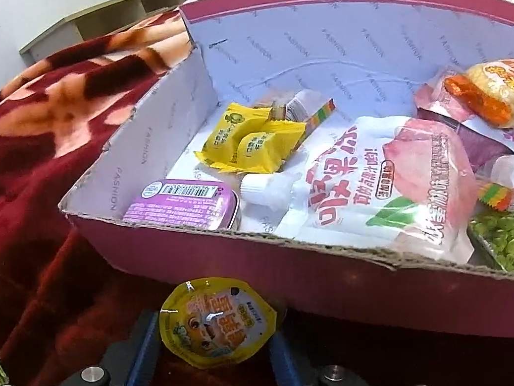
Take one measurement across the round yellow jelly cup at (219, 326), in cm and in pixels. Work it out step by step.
Physical size: about 3.8 cm
Edge pixels: (175, 288), (253, 356)
Size in pixels = sqrt((253 - 175)^2 + (356 - 288)^2) = 103 px
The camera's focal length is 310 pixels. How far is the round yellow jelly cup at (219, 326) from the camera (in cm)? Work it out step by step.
Depth = focal length * physical size / size in pixels = 310 * 3.8 / 103 = 11.4 cm
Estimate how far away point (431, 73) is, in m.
0.142
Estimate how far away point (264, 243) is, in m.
0.075
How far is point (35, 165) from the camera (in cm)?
25.4
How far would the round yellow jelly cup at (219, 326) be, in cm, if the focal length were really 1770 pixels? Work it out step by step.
Depth = focal length * physical size / size in pixels = 1770 * 3.8 / 103 = 65.3 cm
